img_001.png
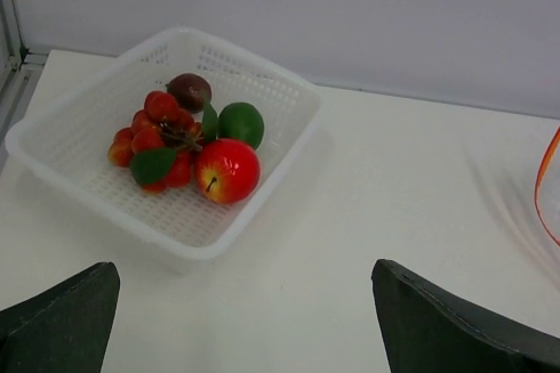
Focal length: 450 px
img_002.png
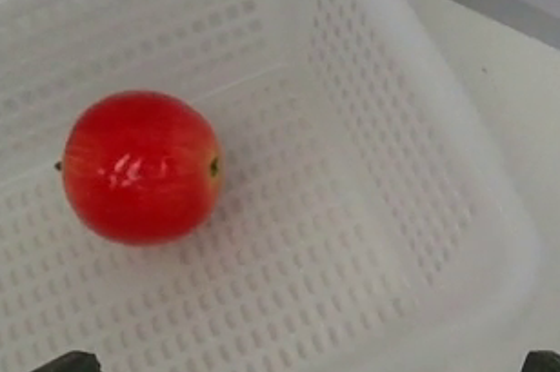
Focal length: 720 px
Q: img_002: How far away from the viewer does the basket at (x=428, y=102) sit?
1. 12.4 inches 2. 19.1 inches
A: 1. 12.4 inches
